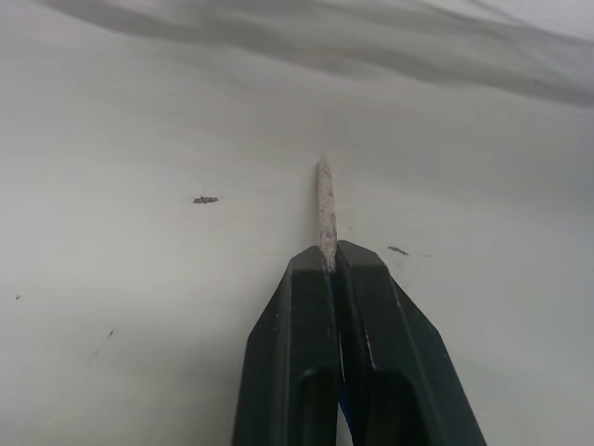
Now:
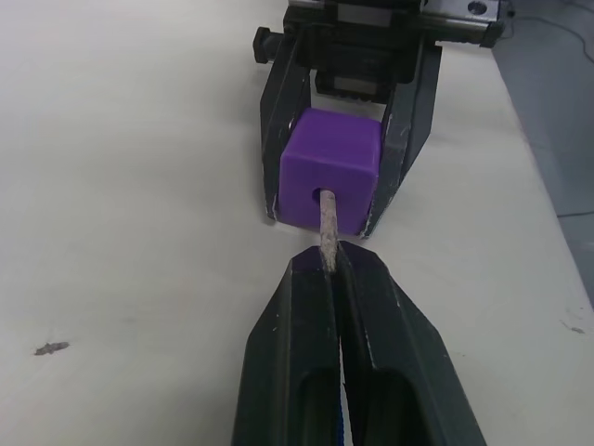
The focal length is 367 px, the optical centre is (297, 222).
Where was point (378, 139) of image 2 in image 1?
moved
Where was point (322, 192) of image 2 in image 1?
moved
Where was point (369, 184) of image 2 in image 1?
moved
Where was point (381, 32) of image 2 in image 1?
out of view
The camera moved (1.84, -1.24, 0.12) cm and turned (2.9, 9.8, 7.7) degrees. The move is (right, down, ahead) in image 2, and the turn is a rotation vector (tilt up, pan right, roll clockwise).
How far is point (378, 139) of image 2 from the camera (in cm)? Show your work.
Match in image 1: it moved, so can't triangulate
Estimated depth ≈ 12.2 cm
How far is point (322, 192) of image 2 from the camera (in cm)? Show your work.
Match in image 1: it moved, so can't triangulate
Estimated depth ≈ 11.6 cm
